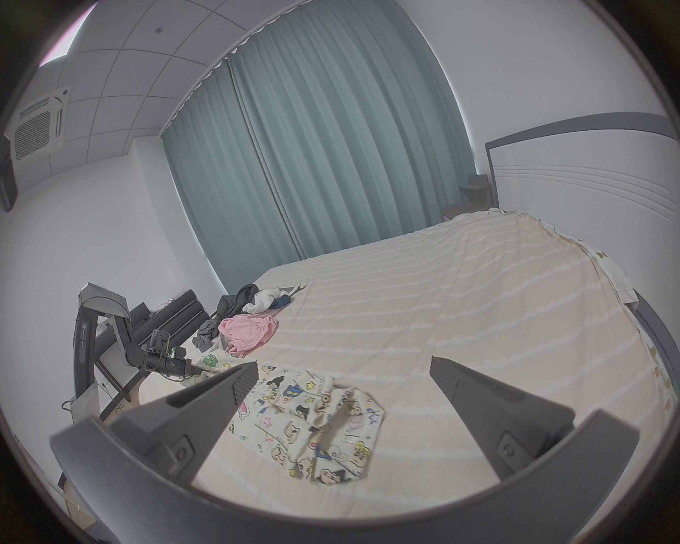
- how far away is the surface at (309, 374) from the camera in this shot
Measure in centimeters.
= 44.4
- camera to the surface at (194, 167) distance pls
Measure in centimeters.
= 172.1
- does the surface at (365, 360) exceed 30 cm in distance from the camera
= Yep
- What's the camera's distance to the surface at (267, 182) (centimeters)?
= 161.7
